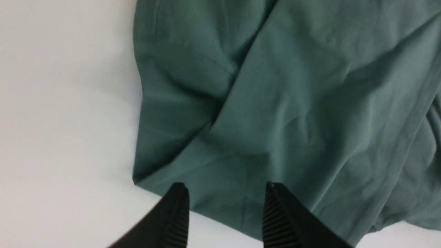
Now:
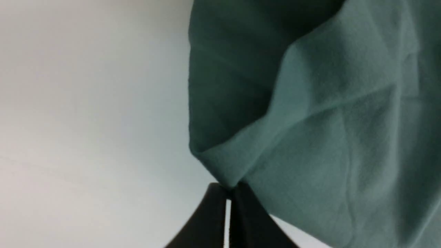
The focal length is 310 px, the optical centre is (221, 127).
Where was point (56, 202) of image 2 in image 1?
out of view
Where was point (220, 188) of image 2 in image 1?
on the gripper
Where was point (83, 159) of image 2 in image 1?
out of view
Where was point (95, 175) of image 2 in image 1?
out of view
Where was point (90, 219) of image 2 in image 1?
out of view
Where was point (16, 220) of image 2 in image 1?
out of view
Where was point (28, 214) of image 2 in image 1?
out of view
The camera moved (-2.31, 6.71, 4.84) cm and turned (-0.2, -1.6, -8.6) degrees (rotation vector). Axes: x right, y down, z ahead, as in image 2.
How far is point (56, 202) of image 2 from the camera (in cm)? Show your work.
Same point in image 1: out of view, so can't triangulate
Depth: about 22.0 cm
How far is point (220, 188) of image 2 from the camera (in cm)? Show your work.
Same point in image 1: it moves with the camera, so can't triangulate
Depth: about 10.9 cm
